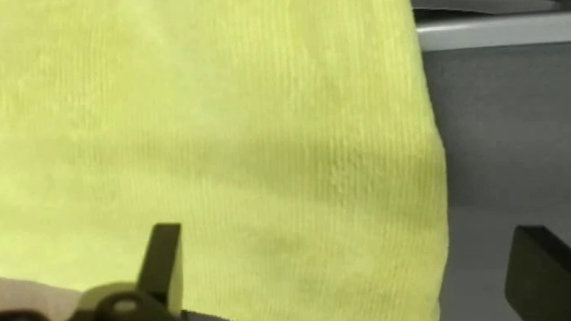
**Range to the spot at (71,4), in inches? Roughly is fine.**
About 7 inches.

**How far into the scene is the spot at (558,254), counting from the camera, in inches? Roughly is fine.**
About 6 inches.

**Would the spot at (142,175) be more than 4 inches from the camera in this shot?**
Yep.

